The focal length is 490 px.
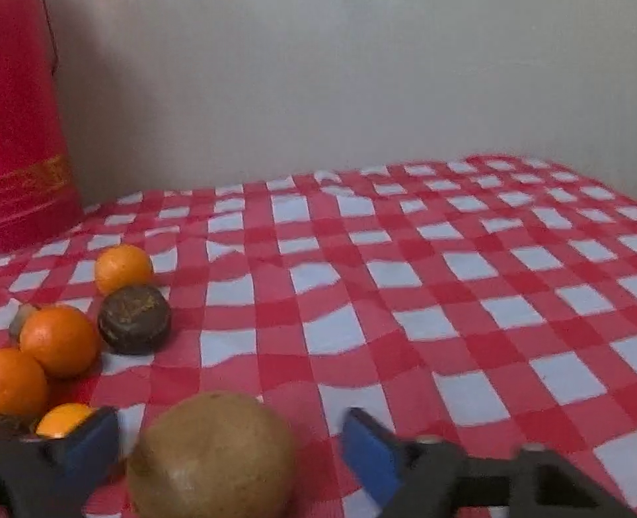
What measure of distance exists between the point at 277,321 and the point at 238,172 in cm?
33.1

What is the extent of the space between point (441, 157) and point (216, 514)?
0.550 meters

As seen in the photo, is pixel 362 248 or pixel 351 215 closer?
pixel 362 248

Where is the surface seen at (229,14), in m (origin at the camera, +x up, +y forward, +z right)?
(0.278, 0.501, -0.090)

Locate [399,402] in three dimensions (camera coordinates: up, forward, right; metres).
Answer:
(-0.061, 0.204, 0.036)

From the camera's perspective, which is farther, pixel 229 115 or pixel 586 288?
pixel 229 115

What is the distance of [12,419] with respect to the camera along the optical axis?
0.171m

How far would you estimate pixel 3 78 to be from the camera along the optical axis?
0.359 m

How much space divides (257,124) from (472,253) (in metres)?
0.312

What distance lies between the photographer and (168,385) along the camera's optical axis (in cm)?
22.3

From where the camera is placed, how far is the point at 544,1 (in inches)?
21.38

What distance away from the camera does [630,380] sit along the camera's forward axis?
20.4 centimetres

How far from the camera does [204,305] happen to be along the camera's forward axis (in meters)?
0.297

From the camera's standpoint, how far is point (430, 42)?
1.798 feet

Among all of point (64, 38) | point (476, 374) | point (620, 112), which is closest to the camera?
point (476, 374)

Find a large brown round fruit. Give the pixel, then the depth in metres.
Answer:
[213,470], 0.130 metres

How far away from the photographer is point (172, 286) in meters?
0.323

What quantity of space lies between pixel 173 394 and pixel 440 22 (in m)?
0.527
